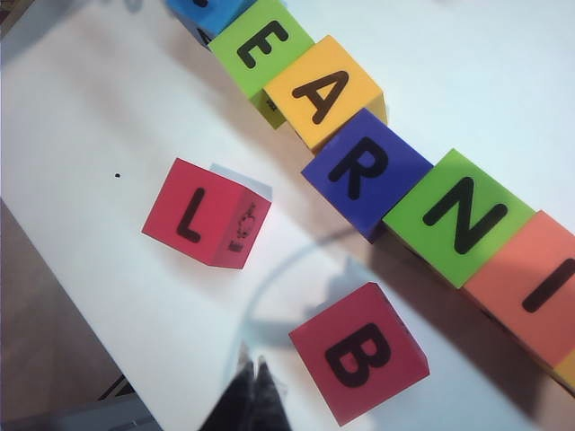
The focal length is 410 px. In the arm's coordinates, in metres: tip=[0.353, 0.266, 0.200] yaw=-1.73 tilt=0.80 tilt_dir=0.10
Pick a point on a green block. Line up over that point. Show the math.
Green block: at (455, 250)
Spot straight below the gripper: (336, 337)
Gap right in the image: about 0.058 m
Gap up in the image: about 0.042 m
Image right, in the arm's axes = (cos(yaw), sin(yaw)) = (cos(-1.73), sin(-1.73)) = (-0.159, -0.987)
Image up, in the arm's axes = (-sin(yaw), cos(yaw)) = (0.987, -0.159)
Move = gap right * image right + gap up * image up = 0.058 * (-0.159, -0.987) + 0.042 * (0.987, -0.159) = (0.032, -0.064) m
New position = tip + move = (0.353, 0.266) + (0.032, -0.064) = (0.385, 0.202) m
Length of the move = sqrt(0.032^2 + (-0.064)^2) = 0.072 m
Lined up to begin with (within 0.02 m)? 0.072 >= 0.02, so no
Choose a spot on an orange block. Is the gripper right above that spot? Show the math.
Orange block: at (524, 286)
Spot straight below the gripper: (336, 337)
Gap right in the image: about 0.086 m
Gap up in the image: about 0.025 m
Image right, in the arm's axes = (cos(yaw), sin(yaw)) = (cos(-1.73), sin(-1.73)) = (-0.159, -0.987)
Image up, in the arm's axes = (-sin(yaw), cos(yaw)) = (0.987, -0.159)
Move = gap right * image right + gap up * image up = 0.086 * (-0.159, -0.987) + 0.025 * (0.987, -0.159) = (0.011, -0.089) m
New position = tip + move = (0.353, 0.266) + (0.011, -0.089) = (0.364, 0.177) m
Length of the move = sqrt(0.011^2 + (-0.089)^2) = 0.090 m
Lined up (within 0.02 m)? 0.090 >= 0.02, so no
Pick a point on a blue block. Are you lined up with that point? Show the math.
Blue block: at (366, 168)
Spot straight below the gripper: (336, 337)
Gap right in the image: about 0.017 m
Gap up in the image: about 0.086 m
Image right, in the arm's axes = (cos(yaw), sin(yaw)) = (cos(-1.73), sin(-1.73)) = (-0.159, -0.987)
Image up, in the arm's axes = (-sin(yaw), cos(yaw)) = (0.987, -0.159)
Move = gap right * image right + gap up * image up = 0.017 * (-0.159, -0.987) + 0.086 * (0.987, -0.159) = (0.082, -0.030) m
New position = tip + move = (0.353, 0.266) + (0.082, -0.030) = (0.435, 0.236) m
Length of the move = sqrt(0.082^2 + (-0.030)^2) = 0.087 m
Lined up (within 0.02 m)? 0.087 >= 0.02, so no
